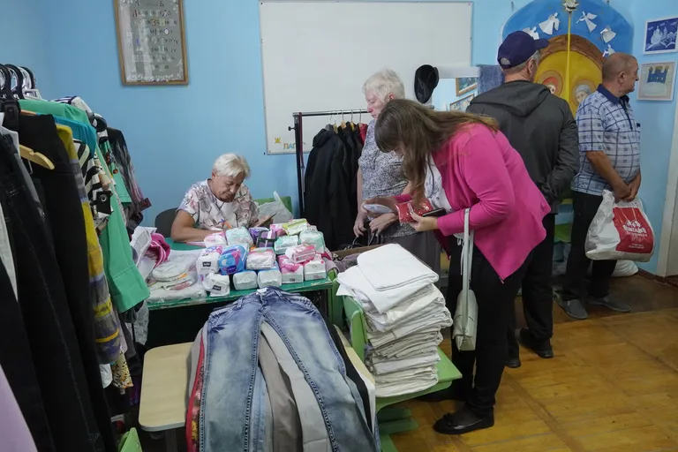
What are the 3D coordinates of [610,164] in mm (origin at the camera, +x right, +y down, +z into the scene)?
(1655, -374, 3285)

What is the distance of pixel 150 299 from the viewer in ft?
6.33

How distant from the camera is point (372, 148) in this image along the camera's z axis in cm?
274

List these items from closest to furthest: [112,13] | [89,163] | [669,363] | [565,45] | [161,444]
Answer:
[89,163] → [161,444] → [669,363] → [112,13] → [565,45]

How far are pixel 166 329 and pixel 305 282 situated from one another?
850mm

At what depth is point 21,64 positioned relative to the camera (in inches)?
107

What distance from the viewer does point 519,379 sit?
2742 mm

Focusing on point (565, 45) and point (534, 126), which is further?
point (565, 45)

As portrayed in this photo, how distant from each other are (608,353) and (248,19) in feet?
9.85

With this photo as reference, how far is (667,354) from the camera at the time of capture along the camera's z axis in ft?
9.67

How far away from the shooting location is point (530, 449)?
2217 mm

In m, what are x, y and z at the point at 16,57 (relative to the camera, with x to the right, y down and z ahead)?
(-1.60, -0.83, 2.67)

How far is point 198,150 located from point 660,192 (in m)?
3.32

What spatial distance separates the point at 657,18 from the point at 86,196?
4.07 metres

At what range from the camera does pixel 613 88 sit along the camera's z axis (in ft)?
10.7

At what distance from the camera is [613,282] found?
4012 millimetres

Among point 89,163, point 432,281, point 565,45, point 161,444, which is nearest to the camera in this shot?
point 89,163

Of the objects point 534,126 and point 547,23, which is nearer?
point 534,126

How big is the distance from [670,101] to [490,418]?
2.74 meters

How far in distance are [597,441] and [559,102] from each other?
1529 mm

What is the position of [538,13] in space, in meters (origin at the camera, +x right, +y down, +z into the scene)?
(1.46, -1.55, 3.93)

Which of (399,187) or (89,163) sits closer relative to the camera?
(89,163)

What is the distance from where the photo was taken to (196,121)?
3652 mm
